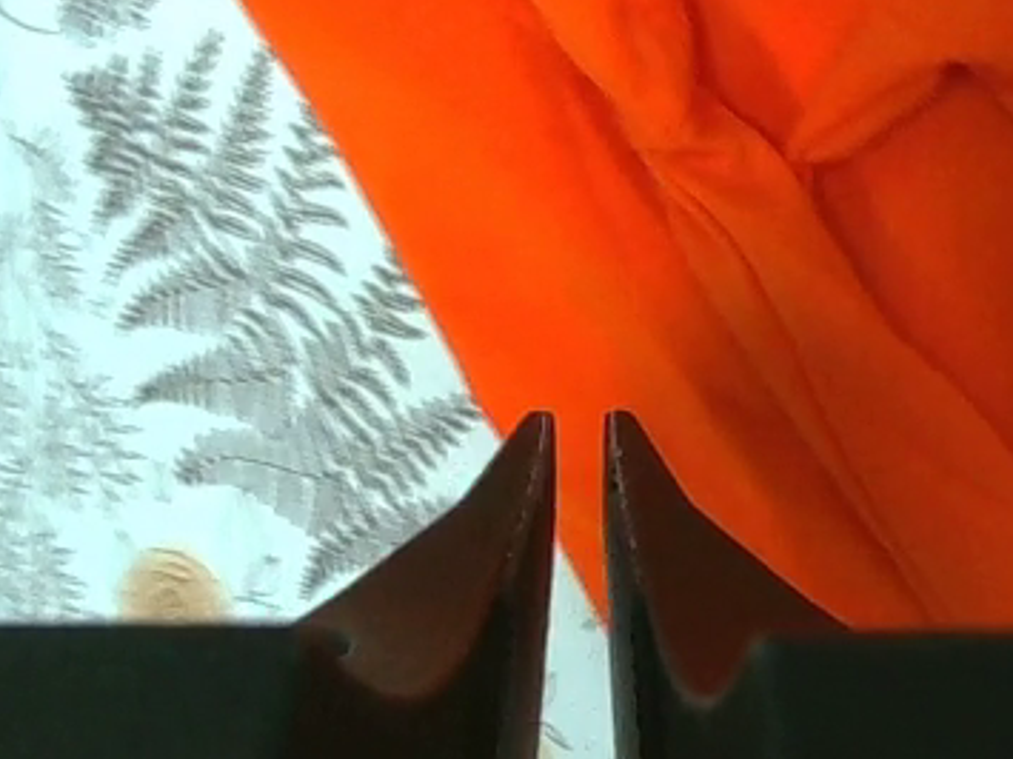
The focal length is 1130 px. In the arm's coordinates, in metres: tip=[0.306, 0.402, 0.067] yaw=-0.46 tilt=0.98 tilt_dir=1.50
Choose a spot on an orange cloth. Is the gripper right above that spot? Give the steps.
Orange cloth: at (900, 49)
Where the gripper would land: (686, 412)
Error right in the image ≈ 0.035 m
Error up in the image ≈ 0.053 m
Image right, in the arm's axes = (cos(yaw), sin(yaw)) = (cos(-0.46), sin(-0.46)) = (0.896, -0.444)
Image up, in the arm's axes = (-sin(yaw), cos(yaw)) = (0.444, 0.896)
Move = error right × image right + error up × image up = 0.035 × (0.896, -0.444) + 0.053 × (0.444, 0.896) = (0.055, 0.032) m
New position = tip + move = (0.306, 0.402) + (0.055, 0.032) = (0.361, 0.434) m
Distance to move = √(0.055² + 0.032²) = 0.064 m
Lined up (within 0.02 m)? 0.064 ≥ 0.02, so no
